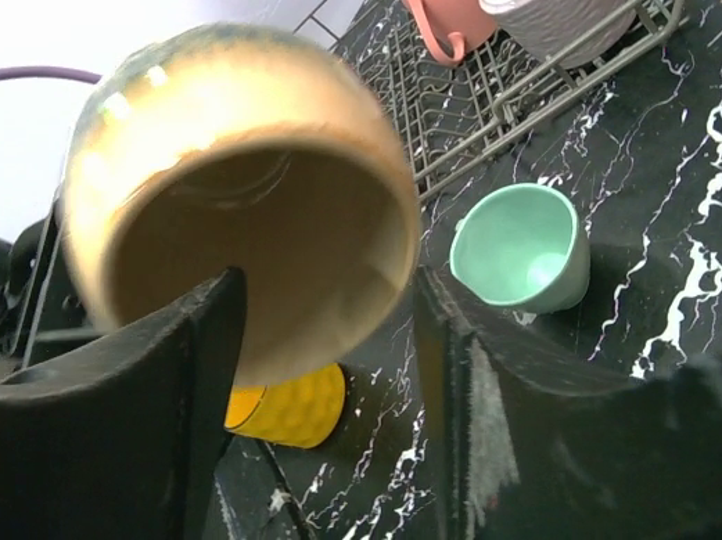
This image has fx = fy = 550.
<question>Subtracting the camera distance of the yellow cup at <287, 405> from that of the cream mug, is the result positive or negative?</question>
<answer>Negative</answer>
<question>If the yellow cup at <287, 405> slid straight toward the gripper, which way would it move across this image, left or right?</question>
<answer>Right</answer>
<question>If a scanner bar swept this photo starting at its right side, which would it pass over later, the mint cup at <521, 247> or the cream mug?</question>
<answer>The cream mug</answer>
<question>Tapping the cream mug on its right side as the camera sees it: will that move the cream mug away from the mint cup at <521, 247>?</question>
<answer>Yes</answer>
